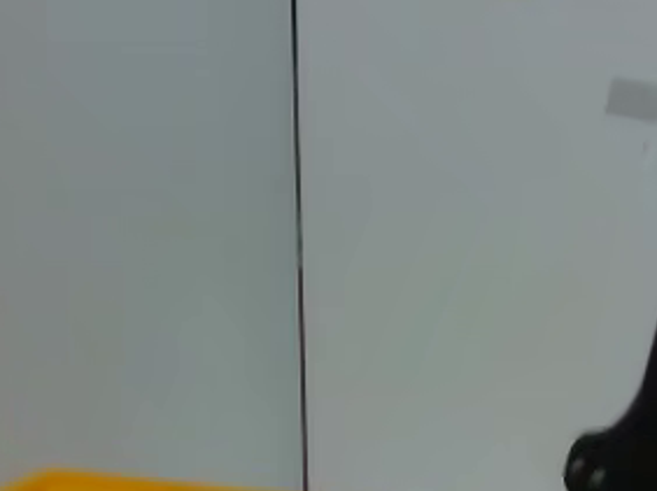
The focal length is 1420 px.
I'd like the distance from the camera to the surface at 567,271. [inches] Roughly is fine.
33
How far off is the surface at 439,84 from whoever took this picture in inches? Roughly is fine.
33
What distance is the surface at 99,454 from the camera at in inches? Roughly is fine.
27
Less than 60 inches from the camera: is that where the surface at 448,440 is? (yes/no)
yes
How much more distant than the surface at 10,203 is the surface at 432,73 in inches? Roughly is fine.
9
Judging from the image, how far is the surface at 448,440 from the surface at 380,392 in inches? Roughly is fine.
2
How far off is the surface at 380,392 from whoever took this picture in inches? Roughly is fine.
35
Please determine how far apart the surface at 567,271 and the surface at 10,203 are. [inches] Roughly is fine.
14
